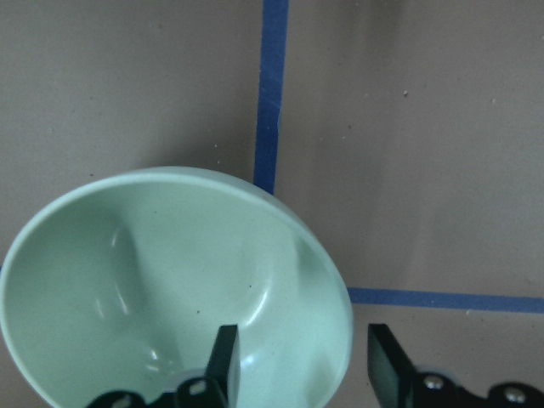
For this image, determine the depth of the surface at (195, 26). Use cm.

15.8 cm

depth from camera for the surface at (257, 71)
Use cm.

16.5 cm

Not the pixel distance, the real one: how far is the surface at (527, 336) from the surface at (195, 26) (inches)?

9.2 in

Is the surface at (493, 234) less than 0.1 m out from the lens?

no

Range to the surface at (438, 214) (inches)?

7.4 in

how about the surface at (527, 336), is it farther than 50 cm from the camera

no

